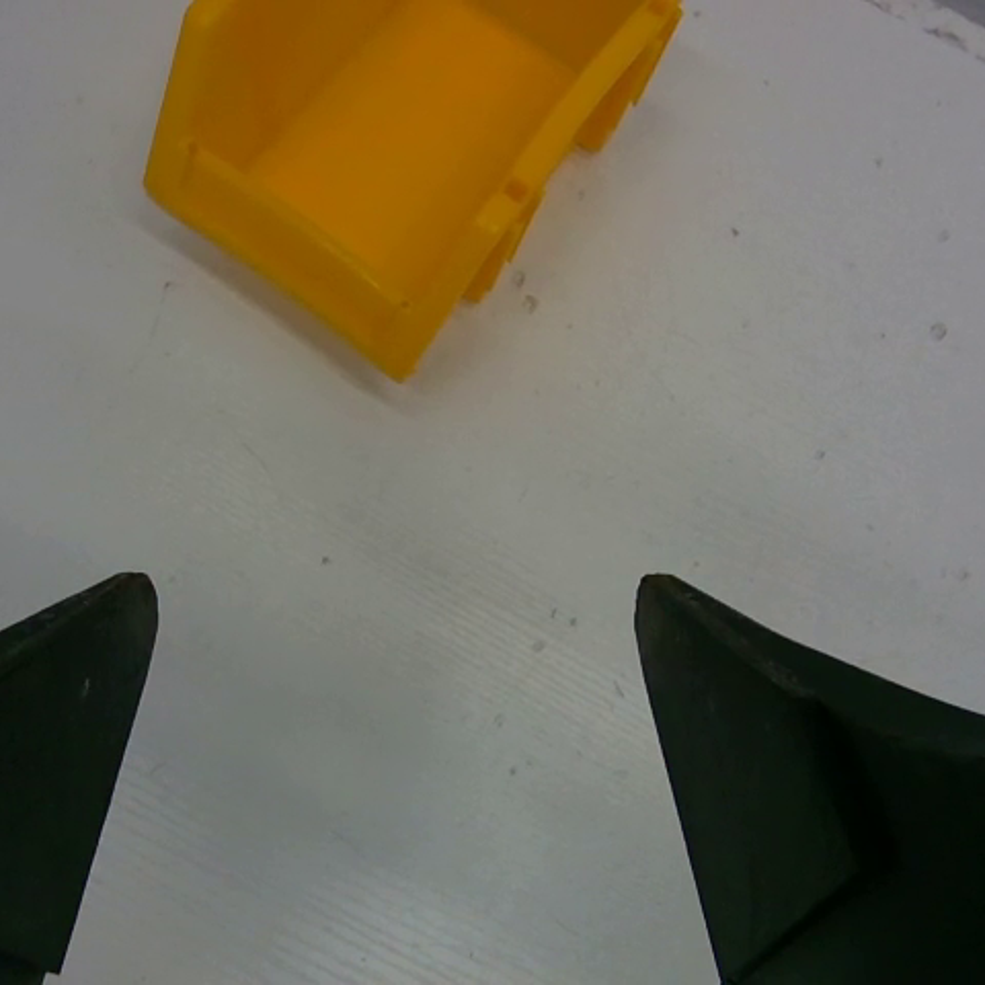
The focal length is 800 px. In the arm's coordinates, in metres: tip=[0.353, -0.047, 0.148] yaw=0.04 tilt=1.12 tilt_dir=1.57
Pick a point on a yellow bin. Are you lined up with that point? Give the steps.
Yellow bin: at (366, 148)
Where the gripper would land if lowered straight down: (367, 675)
Error right in the image ≈ -0.006 m
Error up in the image ≈ 0.211 m
Image right, in the arm's axes = (cos(yaw), sin(yaw)) = (cos(0.04), sin(0.04)) = (0.999, 0.040)
Image up, in the arm's axes = (-sin(yaw), cos(yaw)) = (-0.040, 0.999)
Move = error right · image right + error up · image up = -0.006 · (0.999, 0.040) + 0.211 · (-0.040, 0.999) = (-0.014, 0.211) m
Goal = tip + move = (0.353, -0.047) + (-0.014, 0.211) = (0.339, 0.164) m
Length of the move = √((-0.014)² + 0.211²) = 0.211 m
Lined up (within 0.02 m)? 0.211 ≥ 0.02, so no
